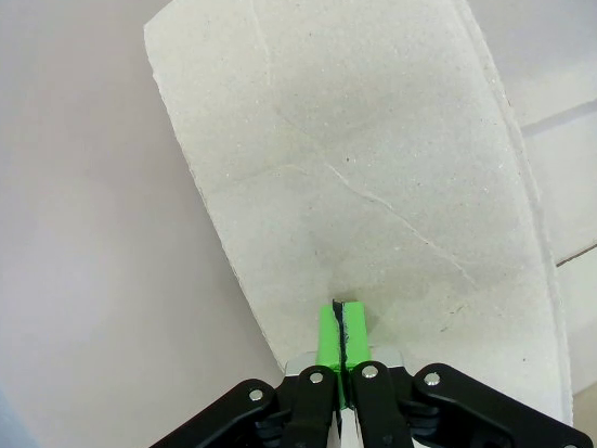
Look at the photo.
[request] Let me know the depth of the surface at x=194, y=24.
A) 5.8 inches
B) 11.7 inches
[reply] A)
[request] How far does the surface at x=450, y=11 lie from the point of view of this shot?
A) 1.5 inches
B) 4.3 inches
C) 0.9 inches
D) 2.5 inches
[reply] B)
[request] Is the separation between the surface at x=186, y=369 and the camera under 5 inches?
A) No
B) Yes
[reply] A)
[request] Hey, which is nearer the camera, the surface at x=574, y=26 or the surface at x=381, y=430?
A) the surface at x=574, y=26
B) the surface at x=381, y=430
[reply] B)
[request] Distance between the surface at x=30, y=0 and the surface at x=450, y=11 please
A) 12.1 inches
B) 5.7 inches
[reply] A)
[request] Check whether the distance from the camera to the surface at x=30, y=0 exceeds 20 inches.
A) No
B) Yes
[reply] A)
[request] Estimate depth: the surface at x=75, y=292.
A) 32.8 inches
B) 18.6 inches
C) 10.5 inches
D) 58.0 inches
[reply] C)
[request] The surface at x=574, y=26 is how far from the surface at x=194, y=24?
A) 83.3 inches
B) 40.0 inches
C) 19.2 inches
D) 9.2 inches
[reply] D)
